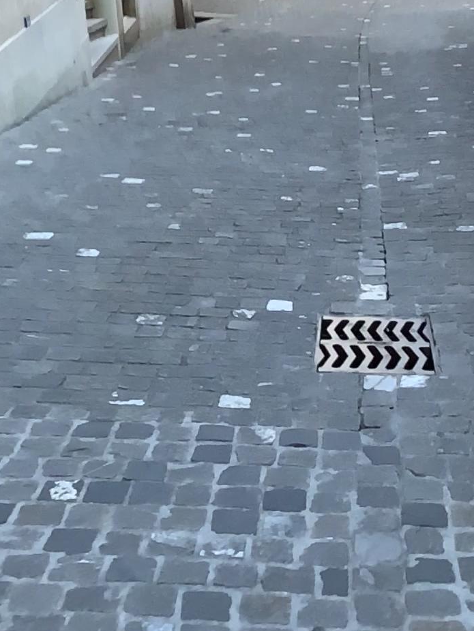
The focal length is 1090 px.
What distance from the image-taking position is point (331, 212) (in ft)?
16.1

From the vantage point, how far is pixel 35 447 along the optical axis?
2835 millimetres

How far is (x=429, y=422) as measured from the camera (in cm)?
296

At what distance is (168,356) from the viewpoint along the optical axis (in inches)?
135

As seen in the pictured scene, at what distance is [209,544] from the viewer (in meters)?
2.39

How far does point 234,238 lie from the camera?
15.0 ft

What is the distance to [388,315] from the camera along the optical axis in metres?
3.76

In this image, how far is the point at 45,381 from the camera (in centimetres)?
324

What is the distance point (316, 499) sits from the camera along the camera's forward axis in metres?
2.58
